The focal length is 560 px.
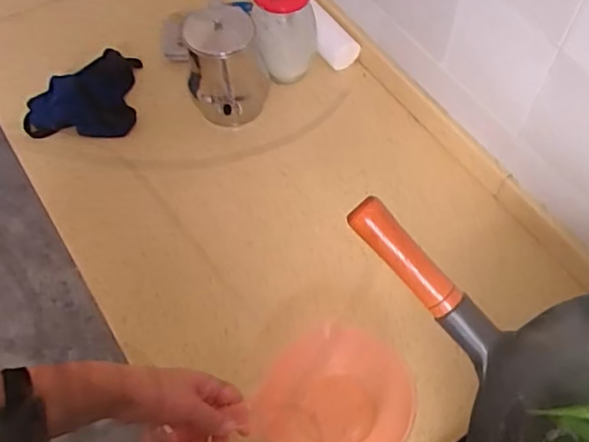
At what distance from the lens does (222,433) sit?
0.566 metres

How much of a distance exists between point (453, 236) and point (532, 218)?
0.117 metres

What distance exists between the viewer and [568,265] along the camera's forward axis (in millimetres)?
749

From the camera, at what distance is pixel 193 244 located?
844mm

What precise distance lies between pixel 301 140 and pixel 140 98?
0.944ft

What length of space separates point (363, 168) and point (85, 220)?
419 mm

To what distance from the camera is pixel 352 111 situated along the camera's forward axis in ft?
3.067

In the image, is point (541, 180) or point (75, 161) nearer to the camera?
point (541, 180)

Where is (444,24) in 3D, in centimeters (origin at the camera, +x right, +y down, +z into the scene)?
(21.8, -28.6, 79.8)

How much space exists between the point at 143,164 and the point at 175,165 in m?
0.049

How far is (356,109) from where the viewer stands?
937 millimetres

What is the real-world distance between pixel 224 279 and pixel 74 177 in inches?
11.61

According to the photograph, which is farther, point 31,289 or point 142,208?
point 31,289

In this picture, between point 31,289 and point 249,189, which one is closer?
point 249,189

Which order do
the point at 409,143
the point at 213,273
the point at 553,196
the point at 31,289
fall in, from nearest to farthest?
1. the point at 553,196
2. the point at 213,273
3. the point at 409,143
4. the point at 31,289

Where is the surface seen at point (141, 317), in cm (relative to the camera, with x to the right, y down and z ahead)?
(-19.8, 12.7, 76.0)

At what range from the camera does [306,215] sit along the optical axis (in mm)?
827

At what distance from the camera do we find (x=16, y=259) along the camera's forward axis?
1.714 meters

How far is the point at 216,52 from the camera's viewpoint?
824mm

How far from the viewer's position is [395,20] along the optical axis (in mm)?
917

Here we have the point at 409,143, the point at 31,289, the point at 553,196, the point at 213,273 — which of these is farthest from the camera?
the point at 31,289

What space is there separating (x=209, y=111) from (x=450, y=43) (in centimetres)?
39.8

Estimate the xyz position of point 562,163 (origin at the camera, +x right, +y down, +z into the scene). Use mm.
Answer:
(347, -75, 694)
